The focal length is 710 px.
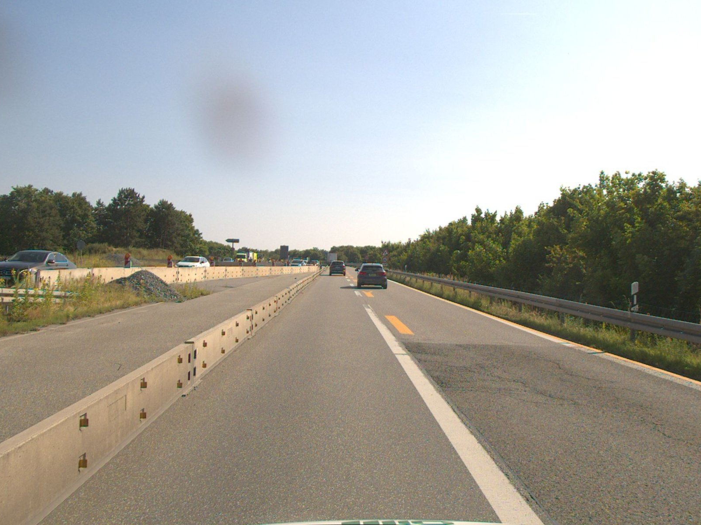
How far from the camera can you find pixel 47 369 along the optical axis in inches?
378

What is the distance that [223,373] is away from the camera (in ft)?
31.2

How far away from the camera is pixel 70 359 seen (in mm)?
10540

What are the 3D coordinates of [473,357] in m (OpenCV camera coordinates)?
(2.03, 1.50, 11.69)

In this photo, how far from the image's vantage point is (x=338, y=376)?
370 inches

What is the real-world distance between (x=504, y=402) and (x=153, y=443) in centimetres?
390

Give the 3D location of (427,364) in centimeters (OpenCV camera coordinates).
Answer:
(115, 146, 1060)

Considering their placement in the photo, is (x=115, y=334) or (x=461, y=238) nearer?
(x=115, y=334)

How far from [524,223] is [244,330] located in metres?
36.3

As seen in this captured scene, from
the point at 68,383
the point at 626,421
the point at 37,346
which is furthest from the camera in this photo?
the point at 37,346

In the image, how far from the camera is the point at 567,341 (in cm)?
1484

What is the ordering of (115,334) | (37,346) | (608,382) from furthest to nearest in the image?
1. (115,334)
2. (37,346)
3. (608,382)

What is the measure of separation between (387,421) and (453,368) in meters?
3.86

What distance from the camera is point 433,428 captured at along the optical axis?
6.50 metres

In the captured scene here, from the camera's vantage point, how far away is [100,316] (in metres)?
18.3

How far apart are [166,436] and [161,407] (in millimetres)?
884

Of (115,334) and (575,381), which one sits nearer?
(575,381)

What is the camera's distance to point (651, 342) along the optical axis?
1355cm

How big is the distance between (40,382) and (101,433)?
13.8ft

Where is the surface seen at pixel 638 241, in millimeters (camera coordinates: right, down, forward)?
(8904, -629, 21731)

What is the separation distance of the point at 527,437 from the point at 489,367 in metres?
4.47

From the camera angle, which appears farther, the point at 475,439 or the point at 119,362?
the point at 119,362

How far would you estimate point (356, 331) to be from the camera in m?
15.6
